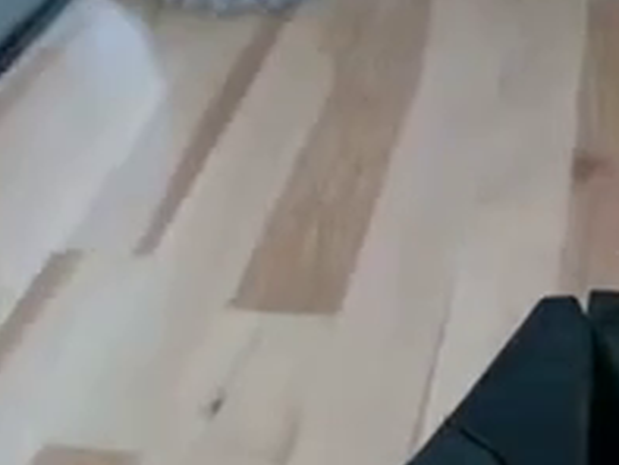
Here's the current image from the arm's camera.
Check which of the spot at pixel x=350, y=51 and the spot at pixel x=435, y=359 is farther from the camera. Answer in JSON. -> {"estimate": "spot at pixel x=350, y=51"}
Check which of the spot at pixel x=400, y=142 and the spot at pixel x=384, y=328 is farther from the camera. Answer in JSON. -> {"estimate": "spot at pixel x=400, y=142"}
Check which of the spot at pixel x=542, y=1 and the spot at pixel x=168, y=262 is farther from the camera. Answer in JSON. -> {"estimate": "spot at pixel x=542, y=1"}
Distance of the spot at pixel x=542, y=1 relative to the spot at pixel x=168, y=262 in inches? Answer in JSON. -> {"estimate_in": 11.7}
How far away does the spot at pixel x=224, y=208 sit from the point where this was shot in inches? Answer in JSON. -> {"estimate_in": 19.4}
